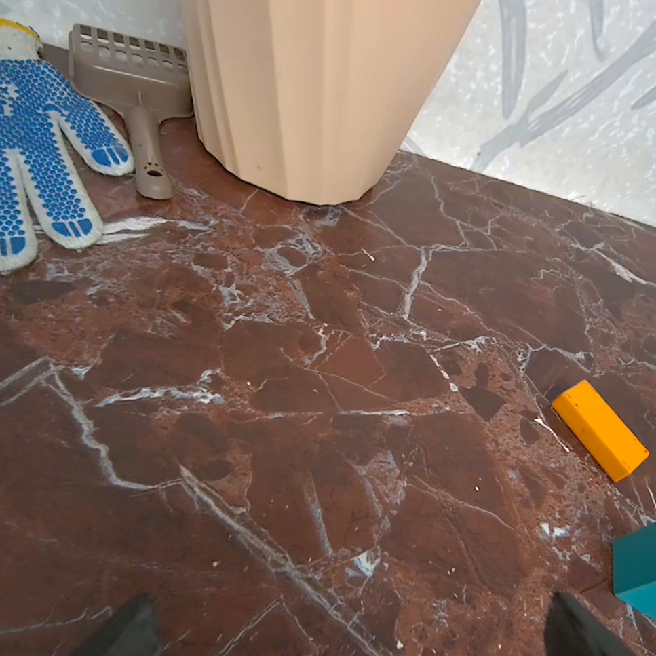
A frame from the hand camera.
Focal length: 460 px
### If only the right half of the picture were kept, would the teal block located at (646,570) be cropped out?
No.

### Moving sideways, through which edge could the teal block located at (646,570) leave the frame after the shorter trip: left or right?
Right.

